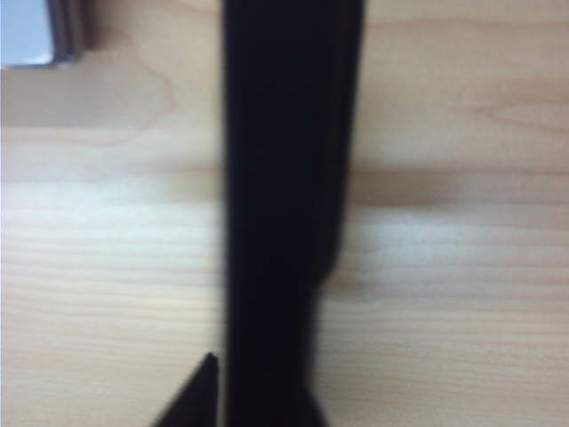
What's the approach distance from the fingertips to the phone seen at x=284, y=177? No need to be exact.

Approximately 44 millimeters.

How much should the hand move in the plane normal to the approach direction to point right at the phone? No need to be exact.

7 millimeters to the right, 28 millimeters up.

